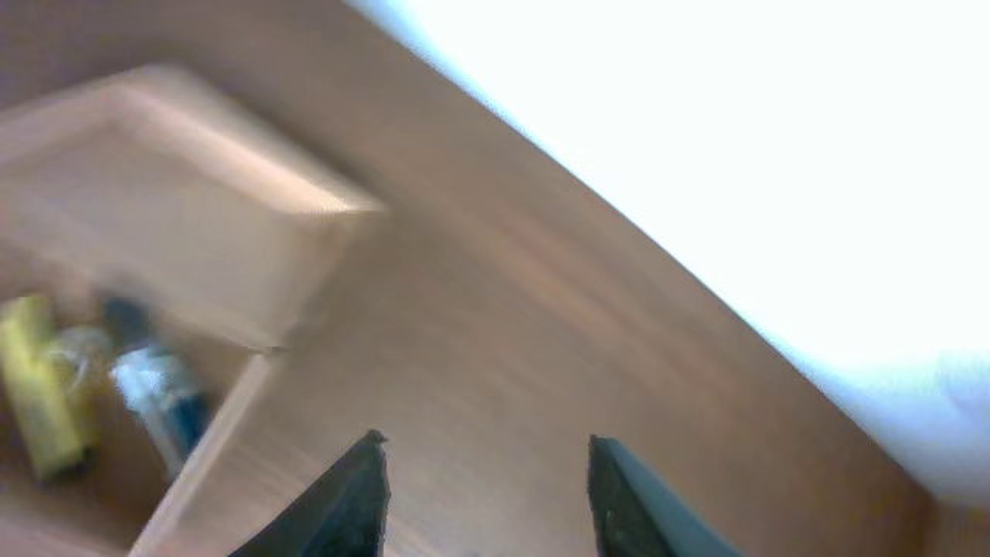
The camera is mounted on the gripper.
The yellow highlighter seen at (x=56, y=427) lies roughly 422 mm from the fingertips.
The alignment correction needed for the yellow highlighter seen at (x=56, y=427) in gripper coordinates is 319 mm to the left and 180 mm down.
